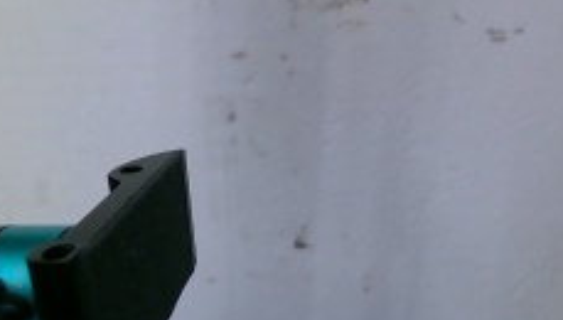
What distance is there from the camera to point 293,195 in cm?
28.3

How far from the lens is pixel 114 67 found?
0.296 m

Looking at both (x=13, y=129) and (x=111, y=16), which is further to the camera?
(x=13, y=129)

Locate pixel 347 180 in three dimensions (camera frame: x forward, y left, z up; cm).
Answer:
(27.3, -3.5, -1.1)

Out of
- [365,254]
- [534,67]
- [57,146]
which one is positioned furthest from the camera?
[57,146]

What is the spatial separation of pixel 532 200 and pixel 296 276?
5.12 inches

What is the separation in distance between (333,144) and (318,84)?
0.100 ft

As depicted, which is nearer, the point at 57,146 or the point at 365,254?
the point at 365,254

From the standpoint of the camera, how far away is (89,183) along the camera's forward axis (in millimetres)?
315

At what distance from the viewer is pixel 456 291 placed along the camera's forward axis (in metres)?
0.269

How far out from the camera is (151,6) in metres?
0.283

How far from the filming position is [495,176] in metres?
0.252

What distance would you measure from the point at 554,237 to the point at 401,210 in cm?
7.7

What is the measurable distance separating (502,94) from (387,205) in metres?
0.079

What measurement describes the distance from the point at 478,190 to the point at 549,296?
67mm

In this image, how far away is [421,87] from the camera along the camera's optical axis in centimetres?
25.3

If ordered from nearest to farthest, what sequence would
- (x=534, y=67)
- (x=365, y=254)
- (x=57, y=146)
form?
(x=534, y=67) → (x=365, y=254) → (x=57, y=146)

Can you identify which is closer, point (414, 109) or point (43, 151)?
point (414, 109)

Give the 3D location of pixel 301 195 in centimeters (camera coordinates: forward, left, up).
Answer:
(28.2, -1.1, -1.9)

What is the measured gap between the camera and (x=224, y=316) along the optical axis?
0.310 meters

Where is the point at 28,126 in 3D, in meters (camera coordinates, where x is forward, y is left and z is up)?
(0.318, 0.140, 0.018)

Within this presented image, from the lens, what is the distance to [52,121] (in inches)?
12.34

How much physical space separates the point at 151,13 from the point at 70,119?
0.077 meters
